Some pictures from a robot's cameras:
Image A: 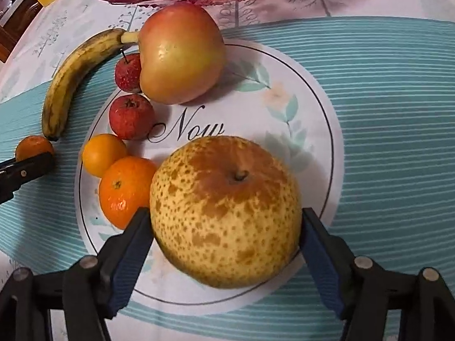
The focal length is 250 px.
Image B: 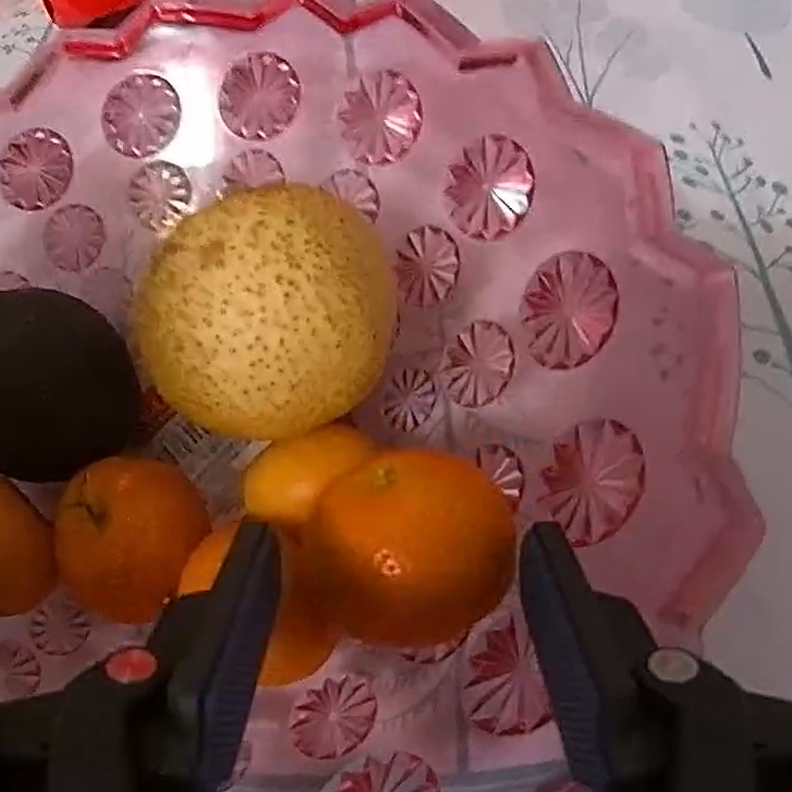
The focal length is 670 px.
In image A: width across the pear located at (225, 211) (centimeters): 6
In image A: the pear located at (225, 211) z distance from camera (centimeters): 8
